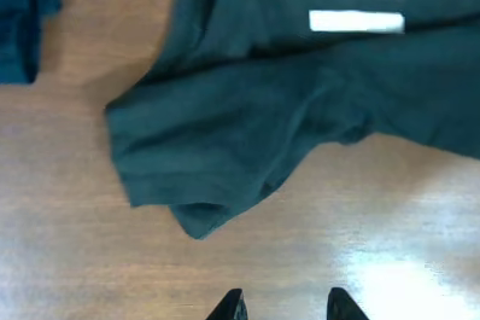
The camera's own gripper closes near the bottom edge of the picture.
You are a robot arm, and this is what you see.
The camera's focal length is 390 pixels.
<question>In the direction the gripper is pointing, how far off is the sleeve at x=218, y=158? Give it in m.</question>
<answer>0.183 m or so.</answer>
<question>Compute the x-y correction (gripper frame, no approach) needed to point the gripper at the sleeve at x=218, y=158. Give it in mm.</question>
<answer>It's 51 mm to the left and 44 mm down.</answer>
